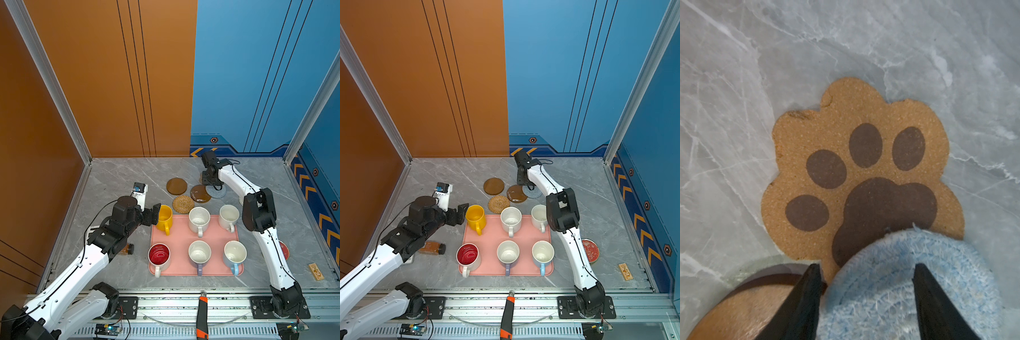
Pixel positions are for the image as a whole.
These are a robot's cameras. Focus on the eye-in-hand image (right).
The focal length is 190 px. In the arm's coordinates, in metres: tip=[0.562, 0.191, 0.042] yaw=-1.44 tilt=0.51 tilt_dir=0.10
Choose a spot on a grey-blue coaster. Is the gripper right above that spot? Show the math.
Grey-blue coaster: pixel (899, 297)
Spot straight below the gripper: (868, 264)
Offset right in the image ≈ 0.017 m
Offset up in the image ≈ -0.017 m
Image right, in the arm's axes = (cos(yaw), sin(yaw)) = (cos(-1.44), sin(-1.44)) = (0.130, -0.991)
Image up, in the arm's axes = (-sin(yaw), cos(yaw)) = (0.991, 0.130)
Move = offset right × image right + offset up × image up = 0.017 × (0.130, -0.991) + (-0.017) × (0.991, 0.130) = (-0.015, -0.019) m
Target = tip + move = (0.562, 0.191) + (-0.015, -0.019) = (0.547, 0.172) m
Distance to move = √((-0.015)² + (-0.019)²) = 0.024 m
Lined up (within 0.02 m)? 0.024 ≥ 0.02, so no
